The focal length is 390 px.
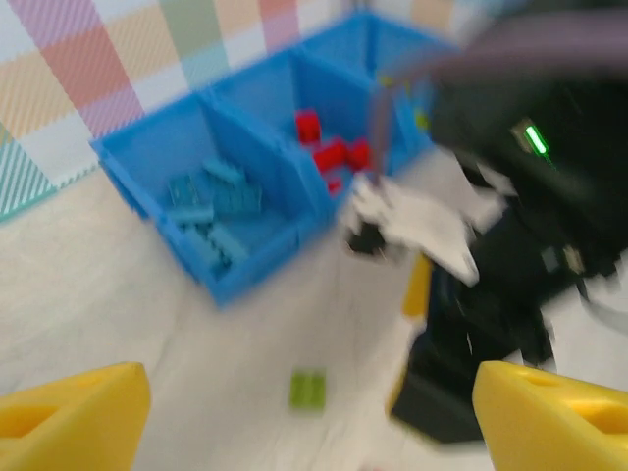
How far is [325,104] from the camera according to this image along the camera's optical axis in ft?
1.814

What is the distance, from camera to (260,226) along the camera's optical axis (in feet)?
1.595

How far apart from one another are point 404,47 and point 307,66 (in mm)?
163

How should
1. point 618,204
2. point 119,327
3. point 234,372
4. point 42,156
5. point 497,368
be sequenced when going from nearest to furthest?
point 497,368
point 618,204
point 234,372
point 119,327
point 42,156

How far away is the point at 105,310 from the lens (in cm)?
43.1

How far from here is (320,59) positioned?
517 millimetres

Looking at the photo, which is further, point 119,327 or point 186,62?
point 186,62

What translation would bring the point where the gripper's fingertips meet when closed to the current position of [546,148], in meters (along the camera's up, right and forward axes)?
(0.065, 0.081, 0.038)

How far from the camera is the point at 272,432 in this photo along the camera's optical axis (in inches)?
13.49

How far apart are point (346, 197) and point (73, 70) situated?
16.31 inches

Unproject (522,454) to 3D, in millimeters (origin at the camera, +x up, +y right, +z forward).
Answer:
(-42, 42, 74)

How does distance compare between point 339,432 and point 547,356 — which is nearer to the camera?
point 547,356

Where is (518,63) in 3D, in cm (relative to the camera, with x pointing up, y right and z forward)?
(5.6, 6.8, 12.3)

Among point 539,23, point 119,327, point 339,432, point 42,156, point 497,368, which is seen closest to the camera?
point 497,368

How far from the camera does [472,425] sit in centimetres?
18.5

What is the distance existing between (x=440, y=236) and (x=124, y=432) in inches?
6.92

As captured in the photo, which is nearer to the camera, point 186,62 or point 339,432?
point 339,432

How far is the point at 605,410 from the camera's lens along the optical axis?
0.070 metres

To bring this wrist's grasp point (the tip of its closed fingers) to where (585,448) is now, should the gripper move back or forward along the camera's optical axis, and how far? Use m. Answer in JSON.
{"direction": "back", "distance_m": 0.035}

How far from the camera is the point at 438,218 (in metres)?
0.222

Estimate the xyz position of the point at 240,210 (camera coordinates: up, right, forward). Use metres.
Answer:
(0.032, -0.083, 0.475)

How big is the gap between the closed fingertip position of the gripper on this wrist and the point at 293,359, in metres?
0.303

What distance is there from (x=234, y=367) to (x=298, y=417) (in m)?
0.081

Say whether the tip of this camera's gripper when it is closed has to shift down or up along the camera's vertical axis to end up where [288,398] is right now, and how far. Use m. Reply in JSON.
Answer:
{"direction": "down", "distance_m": 0.109}

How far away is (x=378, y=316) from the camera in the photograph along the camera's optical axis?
0.404 meters

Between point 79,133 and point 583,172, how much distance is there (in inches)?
24.70

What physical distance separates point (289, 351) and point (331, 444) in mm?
93
